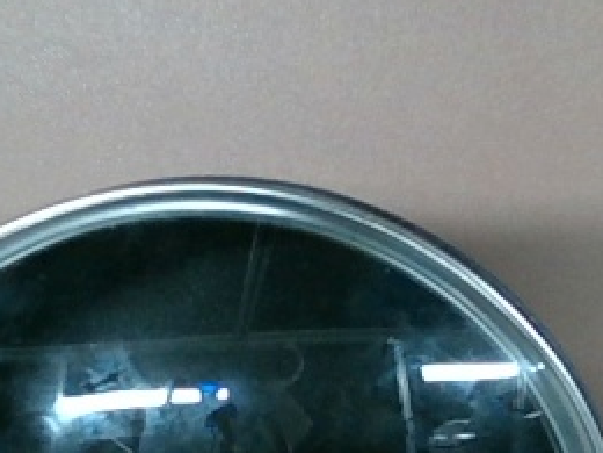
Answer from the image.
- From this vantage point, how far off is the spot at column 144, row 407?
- 170 millimetres
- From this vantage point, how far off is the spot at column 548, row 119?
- 252 millimetres
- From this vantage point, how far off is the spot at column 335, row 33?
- 248 millimetres
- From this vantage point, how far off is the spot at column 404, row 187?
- 253 millimetres
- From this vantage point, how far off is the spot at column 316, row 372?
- 172 millimetres
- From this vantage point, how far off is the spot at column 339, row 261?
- 171 millimetres
